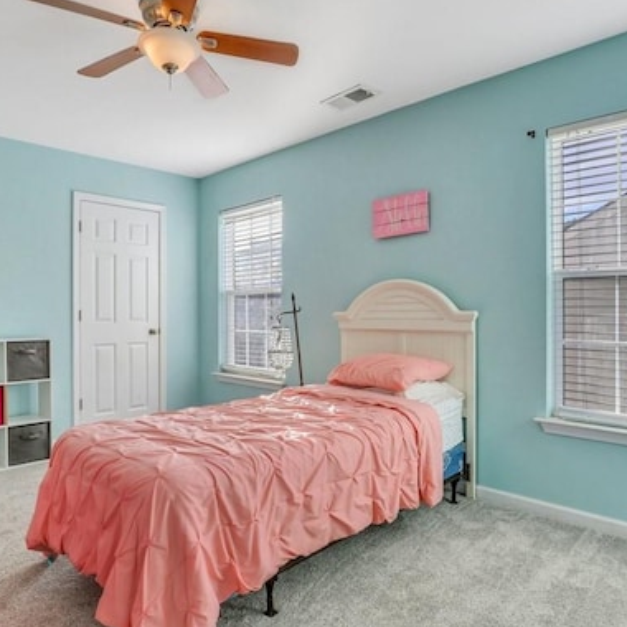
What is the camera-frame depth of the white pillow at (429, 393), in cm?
301.4
